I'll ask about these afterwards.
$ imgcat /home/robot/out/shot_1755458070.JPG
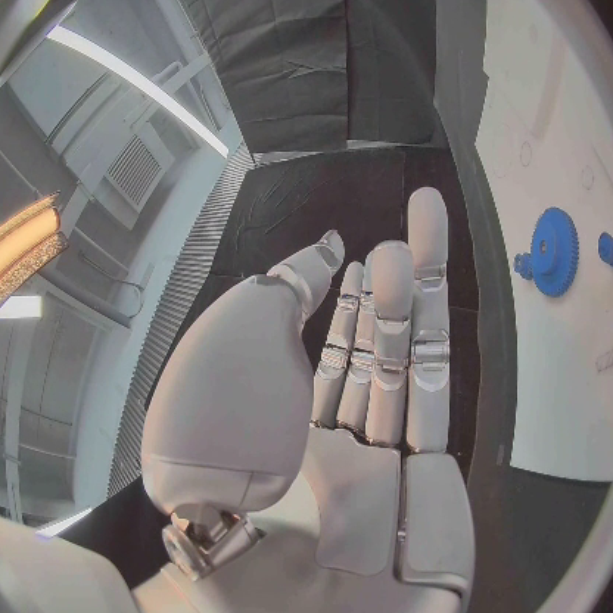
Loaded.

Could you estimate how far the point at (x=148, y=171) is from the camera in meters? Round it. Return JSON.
{"value_m": 1.5}
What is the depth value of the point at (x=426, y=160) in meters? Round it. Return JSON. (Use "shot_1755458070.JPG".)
{"value_m": 0.9}
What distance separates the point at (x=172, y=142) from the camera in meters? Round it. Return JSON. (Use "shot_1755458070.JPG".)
{"value_m": 1.7}
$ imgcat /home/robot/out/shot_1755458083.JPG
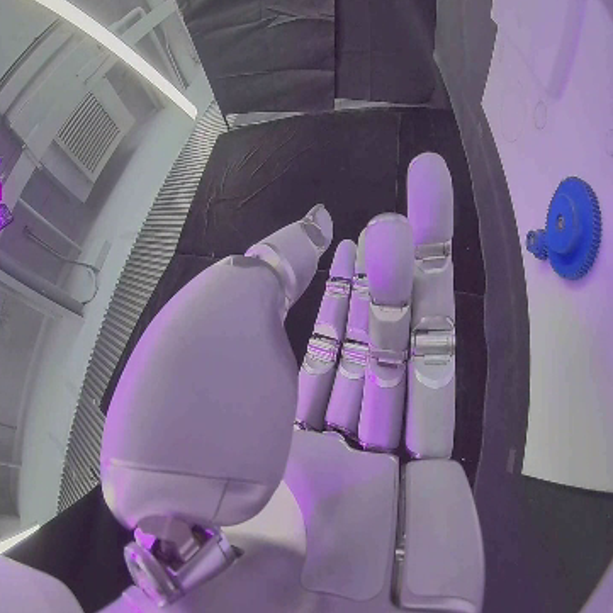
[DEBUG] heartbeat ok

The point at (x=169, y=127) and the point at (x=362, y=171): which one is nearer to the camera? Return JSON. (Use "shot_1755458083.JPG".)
{"value": "point at (x=362, y=171)"}
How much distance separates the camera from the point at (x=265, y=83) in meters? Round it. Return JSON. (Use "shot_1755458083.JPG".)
{"value_m": 1.0}
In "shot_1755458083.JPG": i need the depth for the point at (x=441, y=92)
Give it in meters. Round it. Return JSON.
{"value_m": 0.8}
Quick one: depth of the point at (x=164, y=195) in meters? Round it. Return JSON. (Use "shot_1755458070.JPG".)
{"value_m": 1.8}
